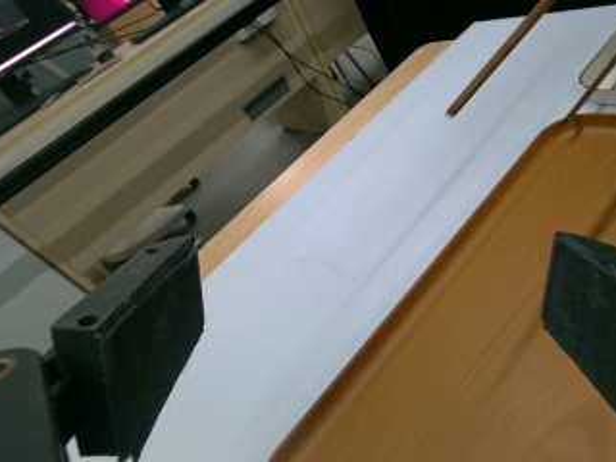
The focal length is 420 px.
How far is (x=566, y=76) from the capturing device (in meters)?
0.396

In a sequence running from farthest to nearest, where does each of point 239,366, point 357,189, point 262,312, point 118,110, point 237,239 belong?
1. point 118,110
2. point 237,239
3. point 357,189
4. point 262,312
5. point 239,366

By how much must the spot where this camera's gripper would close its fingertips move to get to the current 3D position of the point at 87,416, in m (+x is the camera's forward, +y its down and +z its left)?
(-0.047, 0.021, 0.050)

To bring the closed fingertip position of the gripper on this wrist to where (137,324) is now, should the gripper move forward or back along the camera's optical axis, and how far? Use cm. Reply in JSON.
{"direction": "back", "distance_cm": 4.2}

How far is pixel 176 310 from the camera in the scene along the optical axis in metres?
0.084

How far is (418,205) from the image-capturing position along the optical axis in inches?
14.52

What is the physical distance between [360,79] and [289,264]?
161.2 cm

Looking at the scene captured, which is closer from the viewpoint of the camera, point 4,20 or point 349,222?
point 349,222

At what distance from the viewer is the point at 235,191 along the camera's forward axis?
77.49 inches

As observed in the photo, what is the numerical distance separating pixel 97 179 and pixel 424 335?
1.284 metres

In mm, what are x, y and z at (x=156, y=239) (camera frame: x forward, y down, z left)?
(1874, 38, 662)

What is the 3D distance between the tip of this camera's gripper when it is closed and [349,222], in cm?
28.9

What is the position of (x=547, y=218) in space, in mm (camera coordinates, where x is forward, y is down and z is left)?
(287, -9, -171)

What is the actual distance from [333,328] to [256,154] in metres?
1.919

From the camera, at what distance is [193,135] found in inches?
56.98

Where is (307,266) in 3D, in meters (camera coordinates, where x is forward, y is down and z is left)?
(0.384, 0.033, 0.000)

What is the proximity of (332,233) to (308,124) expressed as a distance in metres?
1.680

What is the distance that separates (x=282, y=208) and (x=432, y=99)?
22.1cm

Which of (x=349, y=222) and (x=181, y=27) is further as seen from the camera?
(x=181, y=27)

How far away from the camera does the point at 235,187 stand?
78.81 inches

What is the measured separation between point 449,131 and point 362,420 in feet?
0.988

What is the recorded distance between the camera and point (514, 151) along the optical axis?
0.357m

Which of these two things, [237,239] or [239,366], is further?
[237,239]

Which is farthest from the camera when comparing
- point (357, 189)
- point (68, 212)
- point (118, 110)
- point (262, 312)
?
point (68, 212)

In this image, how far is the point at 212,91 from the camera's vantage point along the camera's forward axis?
4.704 feet

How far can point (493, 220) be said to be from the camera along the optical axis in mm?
310

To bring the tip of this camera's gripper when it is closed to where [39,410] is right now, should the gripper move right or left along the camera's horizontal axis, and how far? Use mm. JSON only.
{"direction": "left", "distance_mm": 49}
